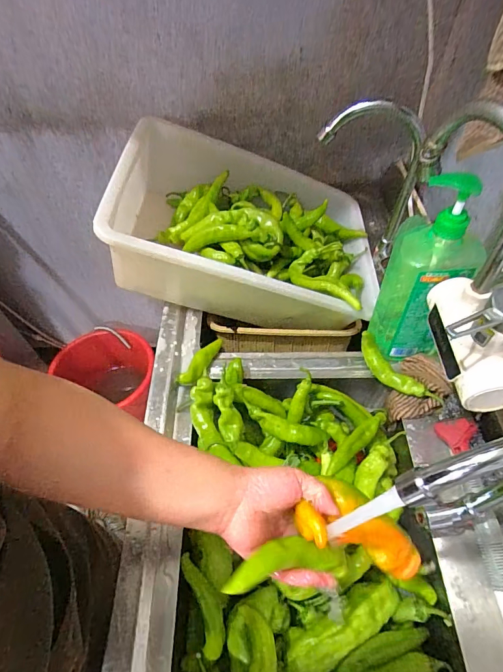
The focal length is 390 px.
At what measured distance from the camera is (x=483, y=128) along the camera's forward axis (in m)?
0.382

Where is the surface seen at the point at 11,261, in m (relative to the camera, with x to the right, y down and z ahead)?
(-0.726, -0.225, 1.171)

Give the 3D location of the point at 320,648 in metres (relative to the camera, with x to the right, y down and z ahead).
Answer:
(0.080, 0.358, 0.444)

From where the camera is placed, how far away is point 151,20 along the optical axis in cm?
66.1

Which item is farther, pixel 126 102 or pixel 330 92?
pixel 126 102

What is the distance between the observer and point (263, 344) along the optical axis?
72.3 cm

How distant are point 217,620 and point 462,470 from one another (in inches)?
13.81

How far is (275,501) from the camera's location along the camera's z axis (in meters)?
0.348

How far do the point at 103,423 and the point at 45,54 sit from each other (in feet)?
2.827

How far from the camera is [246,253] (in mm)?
696

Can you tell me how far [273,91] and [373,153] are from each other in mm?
248

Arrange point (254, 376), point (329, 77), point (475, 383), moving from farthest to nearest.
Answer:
point (329, 77) → point (254, 376) → point (475, 383)

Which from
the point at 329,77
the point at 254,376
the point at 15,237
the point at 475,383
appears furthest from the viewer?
the point at 15,237

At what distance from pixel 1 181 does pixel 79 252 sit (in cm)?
25.0

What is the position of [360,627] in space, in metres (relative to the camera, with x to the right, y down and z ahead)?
(0.128, 0.341, 0.454)

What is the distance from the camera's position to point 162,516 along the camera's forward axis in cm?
32.7

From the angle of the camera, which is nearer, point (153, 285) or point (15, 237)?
point (153, 285)

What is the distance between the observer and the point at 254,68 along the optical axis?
673 millimetres

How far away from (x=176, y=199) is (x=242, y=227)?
0.721 ft

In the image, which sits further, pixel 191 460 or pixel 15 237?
pixel 15 237

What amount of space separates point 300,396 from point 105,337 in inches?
37.09

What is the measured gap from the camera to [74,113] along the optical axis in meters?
0.869

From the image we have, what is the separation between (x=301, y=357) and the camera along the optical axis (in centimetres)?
63.2
